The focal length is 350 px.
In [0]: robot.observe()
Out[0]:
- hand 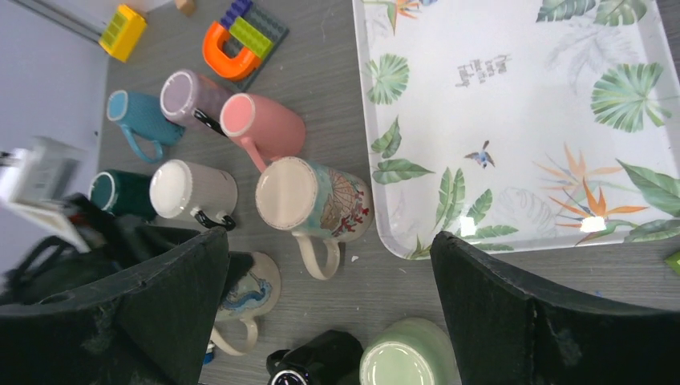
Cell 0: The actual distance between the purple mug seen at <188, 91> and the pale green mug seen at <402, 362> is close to 45.7 centimetres.
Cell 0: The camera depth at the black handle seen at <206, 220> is 48.7 centimetres.
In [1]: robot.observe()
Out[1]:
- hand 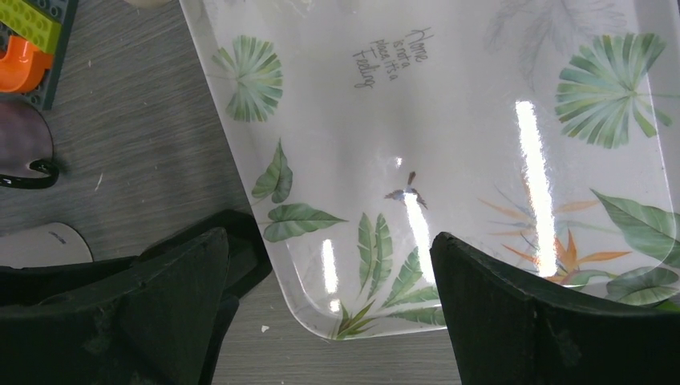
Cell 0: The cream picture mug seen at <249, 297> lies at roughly 44.1 centimetres from the camera.
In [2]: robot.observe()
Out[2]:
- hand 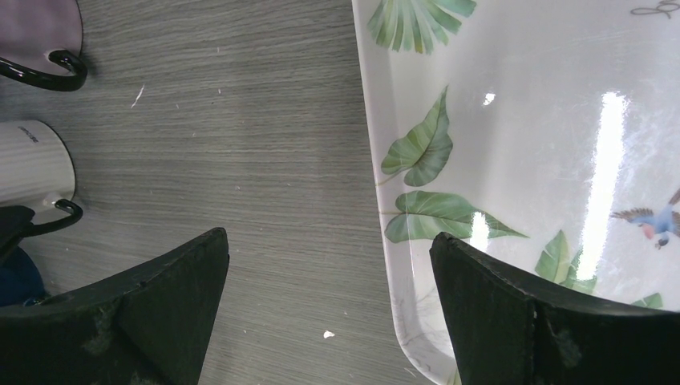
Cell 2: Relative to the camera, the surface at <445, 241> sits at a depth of 13.2 centimetres.
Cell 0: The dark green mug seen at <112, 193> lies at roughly 55.8 centimetres from the camera.
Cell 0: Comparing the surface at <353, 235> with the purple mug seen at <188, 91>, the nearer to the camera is the surface at <353, 235>.
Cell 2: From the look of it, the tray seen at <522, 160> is 17.5 centimetres from the camera.
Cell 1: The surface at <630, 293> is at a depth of 23.7 centimetres.
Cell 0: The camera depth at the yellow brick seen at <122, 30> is 70.7 centimetres.
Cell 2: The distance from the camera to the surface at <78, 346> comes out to 6.3 centimetres.
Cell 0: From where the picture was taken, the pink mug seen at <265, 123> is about 44.3 centimetres away.
